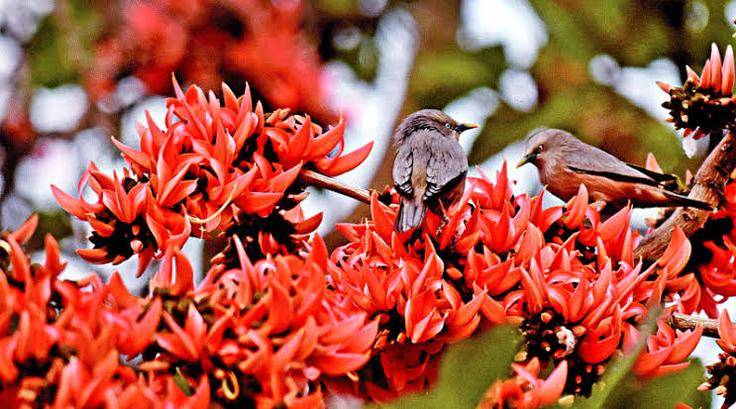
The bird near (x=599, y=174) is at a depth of 1300 mm.
